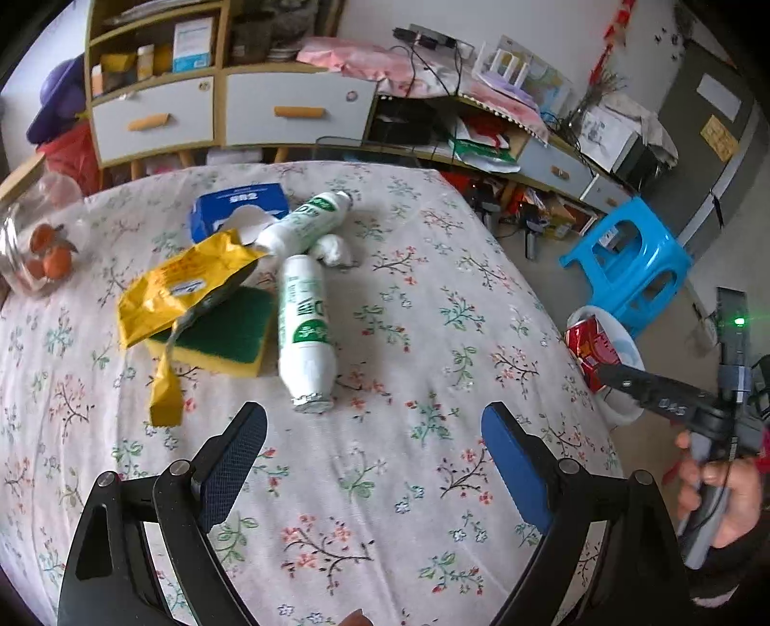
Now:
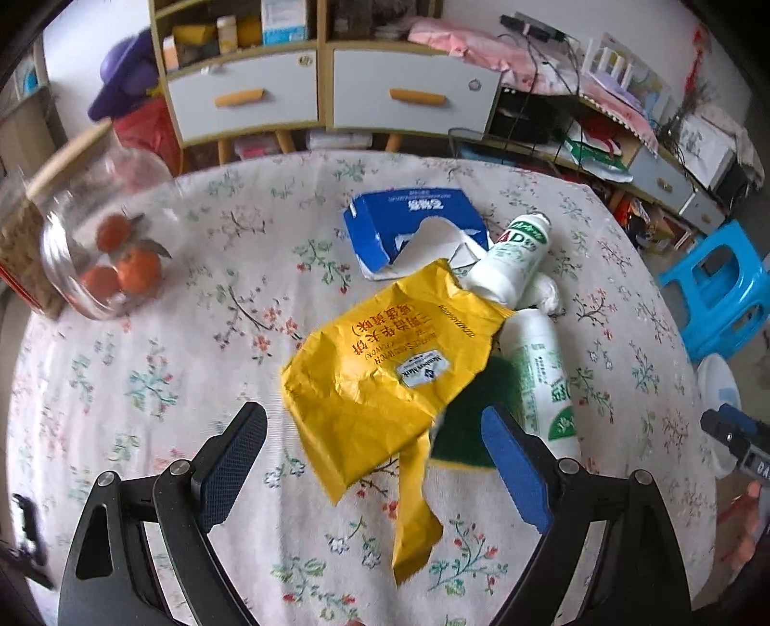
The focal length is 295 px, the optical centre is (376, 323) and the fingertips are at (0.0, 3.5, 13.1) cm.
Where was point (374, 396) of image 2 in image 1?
[159, 306]
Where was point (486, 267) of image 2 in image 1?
[266, 231]
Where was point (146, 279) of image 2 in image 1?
[61, 268]
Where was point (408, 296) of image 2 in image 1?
[198, 253]
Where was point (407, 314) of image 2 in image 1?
[192, 261]
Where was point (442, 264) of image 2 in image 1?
[229, 232]
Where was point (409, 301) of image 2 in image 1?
[198, 255]
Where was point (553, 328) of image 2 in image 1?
[316, 267]
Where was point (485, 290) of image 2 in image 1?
[263, 247]
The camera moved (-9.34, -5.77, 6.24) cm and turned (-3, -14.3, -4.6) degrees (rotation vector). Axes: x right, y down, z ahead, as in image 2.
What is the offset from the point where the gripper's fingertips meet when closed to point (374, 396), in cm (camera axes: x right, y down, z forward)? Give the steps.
Same point in image 1: (159, 306)
Lens distortion: too large to triangulate
Depth ≈ 11.6 cm
Right of the camera = (x − centre x) × depth ÷ focal length = (374 − 376) × 11.6 ÷ 295 = -0.1 cm
Down from the camera = (y − centre y) × depth ÷ focal length = (396 − 323) × 11.6 ÷ 295 = 2.9 cm
From the fingertips = (right, down, depth) − fingertips = (-0.1, 2.9, 11.6) − (0.0, 3.5, 13.1) = (-0.1, -0.6, -1.5) cm
Would the fingertips close on that exact spot? yes
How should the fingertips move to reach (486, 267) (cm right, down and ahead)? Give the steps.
Same point in image 1: (266, 231)
Lens distortion: too large to triangulate
Depth ≈ 16.9 cm
Right of the camera ≈ 6.7 cm
Down from the camera ≈ -3.5 cm
From the fingertips = (right, down, depth) − fingertips = (6.7, -3.5, 16.9) − (0.0, 3.5, 13.1) = (6.7, -7.0, 3.8) cm
Would the fingertips close on that exact spot? no
